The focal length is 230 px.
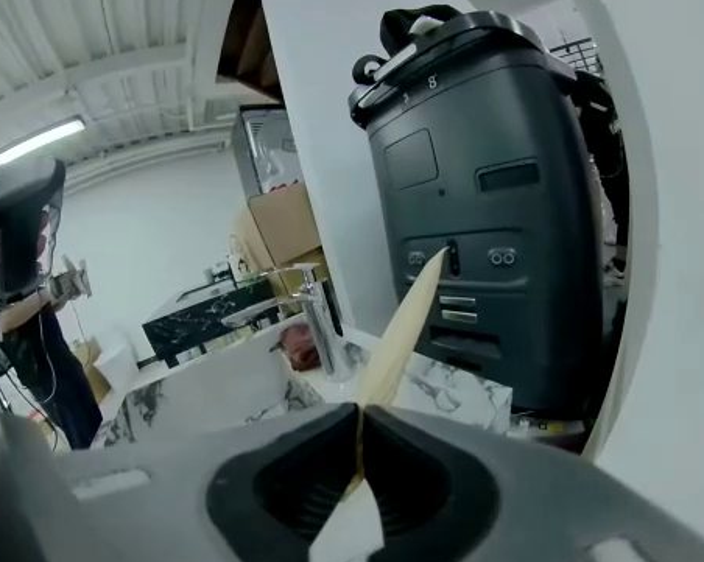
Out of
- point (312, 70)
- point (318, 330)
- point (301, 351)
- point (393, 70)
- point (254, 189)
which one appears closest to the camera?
point (318, 330)

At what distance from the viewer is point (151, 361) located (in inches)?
101.72

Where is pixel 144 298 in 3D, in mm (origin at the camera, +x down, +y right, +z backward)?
(213, -2742, -2528)

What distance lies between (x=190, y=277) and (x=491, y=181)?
3450 mm

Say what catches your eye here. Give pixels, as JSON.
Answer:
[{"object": "flat beige toiletry tube", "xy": [407, 324]}]

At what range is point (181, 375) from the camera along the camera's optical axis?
379mm

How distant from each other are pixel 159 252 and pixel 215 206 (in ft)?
3.213

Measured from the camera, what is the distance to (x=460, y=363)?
24.17 inches

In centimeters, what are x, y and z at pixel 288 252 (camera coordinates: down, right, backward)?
(-10.4, -23.3, -85.2)

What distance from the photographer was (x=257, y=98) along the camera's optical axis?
2067 mm

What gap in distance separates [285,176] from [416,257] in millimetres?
1297

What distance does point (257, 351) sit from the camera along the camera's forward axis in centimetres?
46.9

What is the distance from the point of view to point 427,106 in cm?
44.5

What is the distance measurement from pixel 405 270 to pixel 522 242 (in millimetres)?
335

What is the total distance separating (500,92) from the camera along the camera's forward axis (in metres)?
0.330

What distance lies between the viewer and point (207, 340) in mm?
778

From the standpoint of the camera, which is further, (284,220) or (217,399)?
(284,220)

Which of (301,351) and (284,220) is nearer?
(301,351)
